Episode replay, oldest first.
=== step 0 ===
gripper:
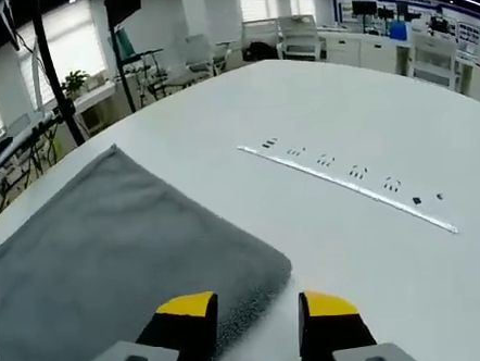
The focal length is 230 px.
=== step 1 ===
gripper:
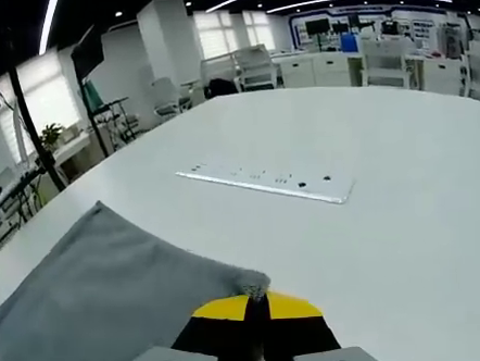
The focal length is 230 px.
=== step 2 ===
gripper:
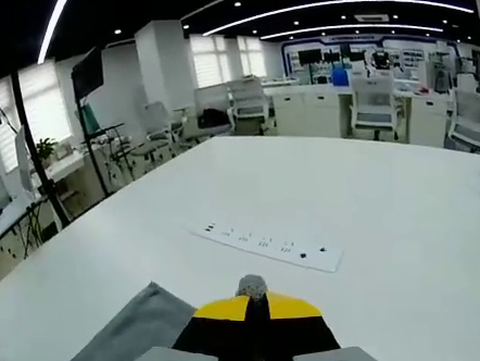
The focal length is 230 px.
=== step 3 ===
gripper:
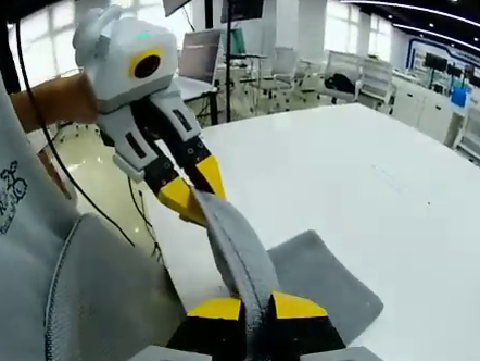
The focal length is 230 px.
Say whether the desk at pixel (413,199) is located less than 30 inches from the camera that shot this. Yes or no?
Yes.

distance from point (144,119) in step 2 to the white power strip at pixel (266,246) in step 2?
138.8 inches.

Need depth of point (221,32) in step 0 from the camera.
142.2 inches.

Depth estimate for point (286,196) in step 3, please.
19.4 inches.

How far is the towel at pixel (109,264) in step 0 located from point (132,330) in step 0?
3.2 inches.

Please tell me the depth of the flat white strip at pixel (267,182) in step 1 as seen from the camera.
12.1 inches.

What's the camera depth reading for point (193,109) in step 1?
36.7 inches.

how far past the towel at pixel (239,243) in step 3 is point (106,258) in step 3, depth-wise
3.9 inches.

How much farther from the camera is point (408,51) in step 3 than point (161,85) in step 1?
72.1 inches.

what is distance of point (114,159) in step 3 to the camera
7.0 inches.

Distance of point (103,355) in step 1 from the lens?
4.6 inches.

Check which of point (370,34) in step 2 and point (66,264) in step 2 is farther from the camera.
Point (370,34) in step 2.

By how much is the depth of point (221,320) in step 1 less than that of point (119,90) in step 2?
161.3 inches.

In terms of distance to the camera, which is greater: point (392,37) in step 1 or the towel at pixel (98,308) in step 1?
Point (392,37) in step 1.

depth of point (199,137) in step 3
8.5 inches.

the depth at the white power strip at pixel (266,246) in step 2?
14.9 inches.

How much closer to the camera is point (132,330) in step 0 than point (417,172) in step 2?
13.3 inches.

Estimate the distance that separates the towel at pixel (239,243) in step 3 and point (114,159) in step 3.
5.1 inches.

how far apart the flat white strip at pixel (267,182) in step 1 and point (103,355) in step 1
10.9 inches.

